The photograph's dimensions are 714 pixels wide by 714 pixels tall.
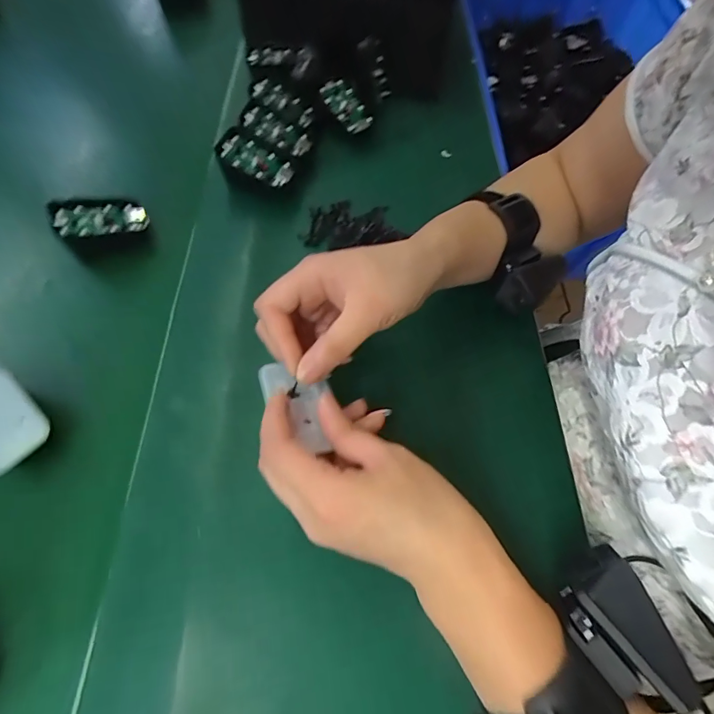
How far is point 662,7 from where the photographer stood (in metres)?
0.702

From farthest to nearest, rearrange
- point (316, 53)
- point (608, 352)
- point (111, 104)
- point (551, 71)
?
point (111, 104) > point (551, 71) > point (316, 53) > point (608, 352)

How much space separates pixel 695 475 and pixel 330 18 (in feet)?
2.273

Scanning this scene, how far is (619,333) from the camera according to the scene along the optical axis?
220 mm

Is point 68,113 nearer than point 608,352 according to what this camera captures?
No

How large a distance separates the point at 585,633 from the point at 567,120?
0.700 meters

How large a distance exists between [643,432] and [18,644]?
14.92 inches

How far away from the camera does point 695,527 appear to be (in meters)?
0.182

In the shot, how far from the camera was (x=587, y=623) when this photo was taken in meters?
0.196

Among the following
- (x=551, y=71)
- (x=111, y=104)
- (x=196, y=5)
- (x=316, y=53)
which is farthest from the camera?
(x=111, y=104)

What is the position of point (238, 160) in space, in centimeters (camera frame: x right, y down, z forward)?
(-10.7, -17.6, 37.5)

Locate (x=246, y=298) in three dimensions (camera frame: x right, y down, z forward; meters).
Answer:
(-0.102, -0.054, 0.386)

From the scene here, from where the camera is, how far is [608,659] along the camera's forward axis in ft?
0.621

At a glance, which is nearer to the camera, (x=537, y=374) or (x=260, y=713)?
(x=260, y=713)

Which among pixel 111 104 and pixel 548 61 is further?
pixel 111 104

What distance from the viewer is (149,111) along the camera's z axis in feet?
3.473

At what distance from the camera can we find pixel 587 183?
322 mm

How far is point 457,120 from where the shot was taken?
53.0 cm

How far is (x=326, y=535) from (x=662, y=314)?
199 mm

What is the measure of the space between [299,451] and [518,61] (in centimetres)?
79.7

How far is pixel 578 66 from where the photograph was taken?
733 mm

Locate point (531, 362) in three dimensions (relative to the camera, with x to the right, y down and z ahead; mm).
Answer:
(130, 4, 310)

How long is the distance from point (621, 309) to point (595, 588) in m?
0.138
